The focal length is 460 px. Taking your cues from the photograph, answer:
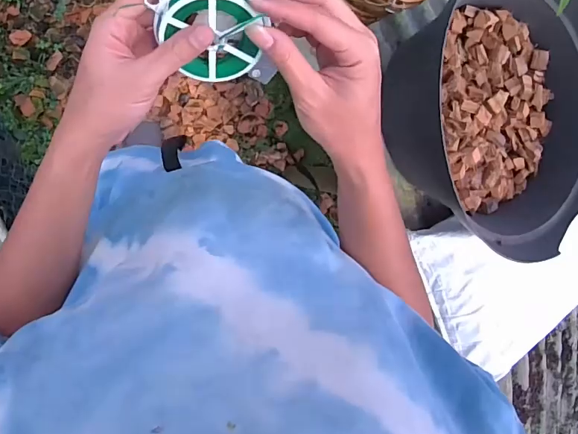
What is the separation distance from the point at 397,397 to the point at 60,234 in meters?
0.282

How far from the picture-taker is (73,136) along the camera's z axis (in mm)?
309

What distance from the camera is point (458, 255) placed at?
862 millimetres

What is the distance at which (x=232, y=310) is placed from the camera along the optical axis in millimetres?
264

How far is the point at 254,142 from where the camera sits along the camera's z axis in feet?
4.667

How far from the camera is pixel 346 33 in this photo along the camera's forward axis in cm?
29.9

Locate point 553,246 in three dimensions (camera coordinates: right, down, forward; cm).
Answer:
(46.8, 7.0, 69.9)

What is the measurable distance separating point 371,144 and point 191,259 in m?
0.159

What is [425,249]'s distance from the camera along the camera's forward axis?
34.53 inches

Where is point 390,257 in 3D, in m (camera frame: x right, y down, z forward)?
(0.091, 0.037, 0.402)

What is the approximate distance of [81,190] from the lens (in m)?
0.341

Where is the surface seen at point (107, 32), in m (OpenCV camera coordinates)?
(-0.125, -0.131, 0.288)

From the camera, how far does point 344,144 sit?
34.2 centimetres

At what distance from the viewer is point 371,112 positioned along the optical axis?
330mm
